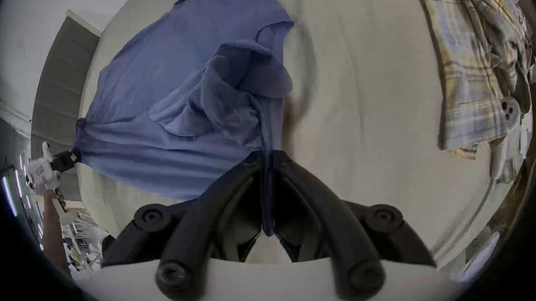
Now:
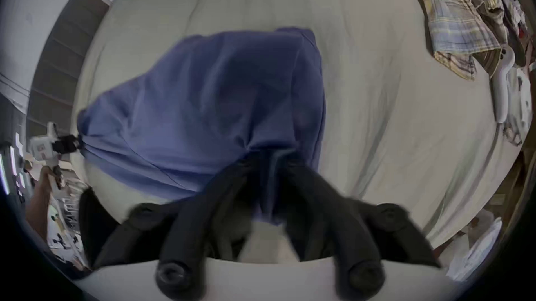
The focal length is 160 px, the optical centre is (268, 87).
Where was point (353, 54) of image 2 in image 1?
[364, 175]
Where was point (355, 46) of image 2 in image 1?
[367, 166]
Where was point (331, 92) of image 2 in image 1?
hidden
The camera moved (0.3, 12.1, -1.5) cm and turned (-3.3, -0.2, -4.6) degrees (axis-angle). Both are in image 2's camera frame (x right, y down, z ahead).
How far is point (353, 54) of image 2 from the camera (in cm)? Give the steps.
Match in image 1: (364, 175)
Lens distortion: too large to triangulate
Estimated depth ~ 14.3 cm
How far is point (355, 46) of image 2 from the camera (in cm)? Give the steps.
Match in image 1: (367, 166)
Lens distortion: too large to triangulate
Estimated depth ~ 14.5 cm
